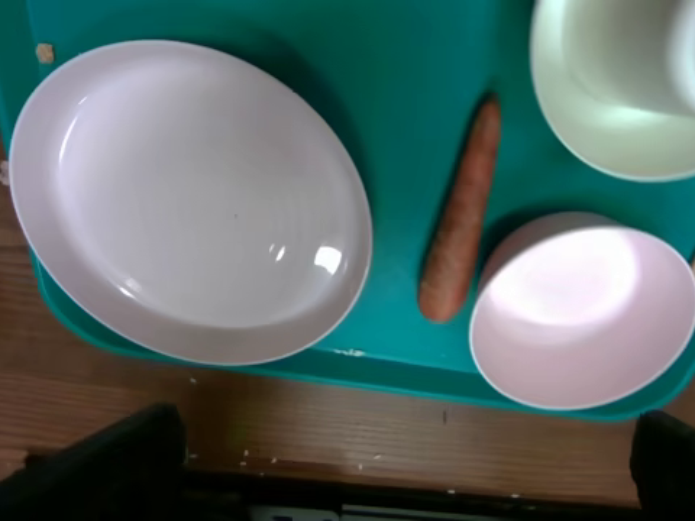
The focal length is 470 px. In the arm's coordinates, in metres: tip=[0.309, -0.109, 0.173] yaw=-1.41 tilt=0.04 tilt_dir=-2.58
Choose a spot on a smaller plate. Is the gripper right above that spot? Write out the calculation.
Smaller plate: at (191, 197)
Where the gripper would land: (403, 166)
Offset right in the image: about -0.116 m
Offset up in the image: about -0.017 m
Image right, in the arm's axes = (cos(yaw), sin(yaw)) = (cos(-1.41), sin(-1.41)) = (0.160, -0.987)
Image up, in the arm's axes = (-sin(yaw), cos(yaw)) = (0.987, 0.160)
Move = offset right * image right + offset up * image up = -0.116 * (0.160, -0.987) + (-0.017) * (0.987, 0.160) = (-0.035, 0.112) m
Target = tip + move = (0.309, -0.109) + (-0.035, 0.112) = (0.274, 0.003) m
Distance to move = sqrt((-0.035)^2 + 0.112^2) = 0.117 m
Lined up (within 0.02 m)? 0.117 >= 0.02, so no
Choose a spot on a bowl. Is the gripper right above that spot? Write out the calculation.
Bowl: at (584, 320)
Where the gripper would land: (403, 166)
Offset right in the image: about 0.116 m
Offset up in the image: about -0.099 m
Image right, in the arm's axes = (cos(yaw), sin(yaw)) = (cos(-1.41), sin(-1.41)) = (0.160, -0.987)
Image up, in the arm's axes = (-sin(yaw), cos(yaw)) = (0.987, 0.160)
Move = offset right * image right + offset up * image up = 0.116 * (0.160, -0.987) + (-0.099) * (0.987, 0.160) = (-0.079, -0.130) m
Target = tip + move = (0.309, -0.109) + (-0.079, -0.130) = (0.230, -0.239) m
Distance to move = sqrt((-0.079)^2 + (-0.130)^2) = 0.152 m
Lined up (within 0.02 m)? 0.152 >= 0.02, so no
